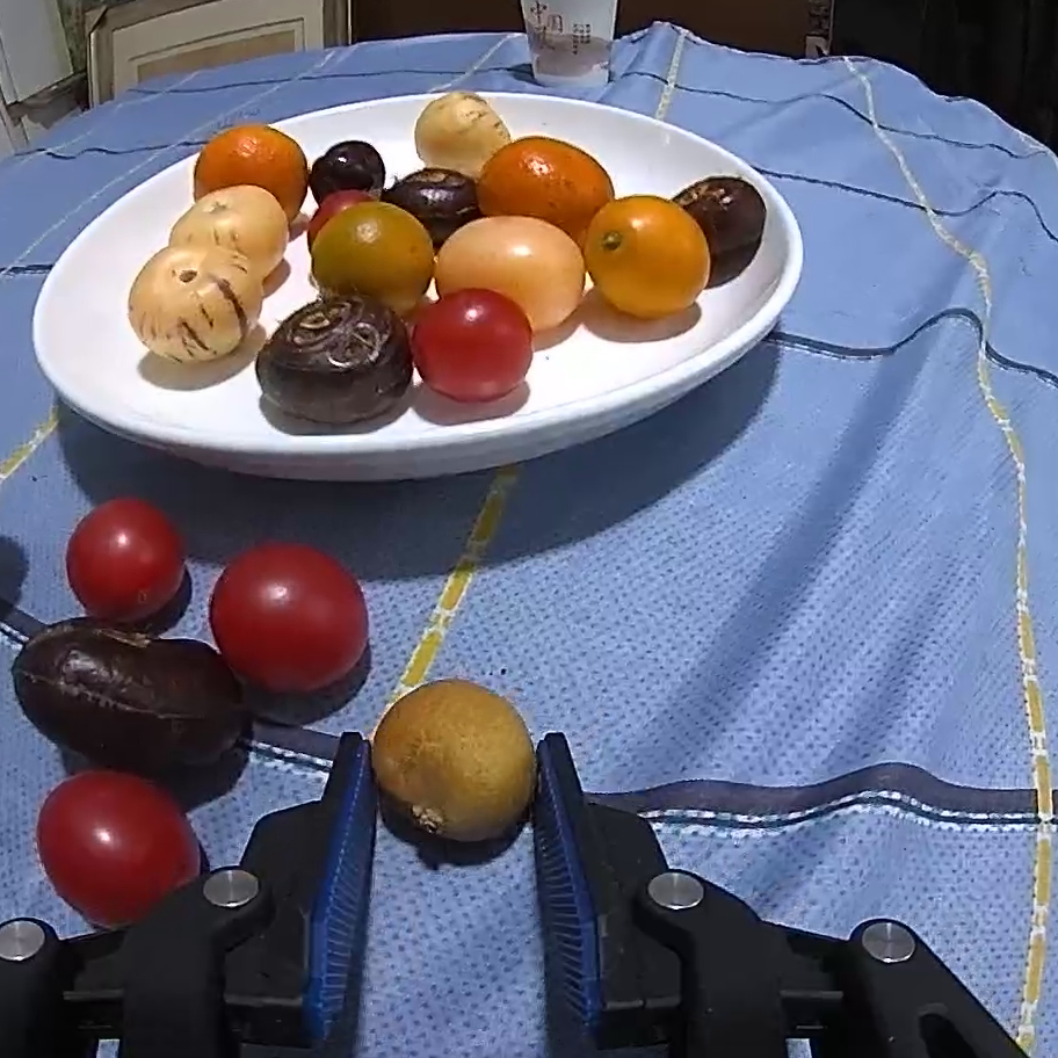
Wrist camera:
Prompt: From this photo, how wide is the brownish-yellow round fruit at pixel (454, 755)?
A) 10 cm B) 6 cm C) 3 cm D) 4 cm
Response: C

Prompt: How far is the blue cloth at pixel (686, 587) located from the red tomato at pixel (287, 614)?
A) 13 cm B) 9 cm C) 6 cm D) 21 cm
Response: B

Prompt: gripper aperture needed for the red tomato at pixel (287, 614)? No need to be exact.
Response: 3 cm

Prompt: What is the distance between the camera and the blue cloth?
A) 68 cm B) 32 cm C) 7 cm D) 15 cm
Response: D

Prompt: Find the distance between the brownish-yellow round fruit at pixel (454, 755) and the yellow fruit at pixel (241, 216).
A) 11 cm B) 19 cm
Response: B

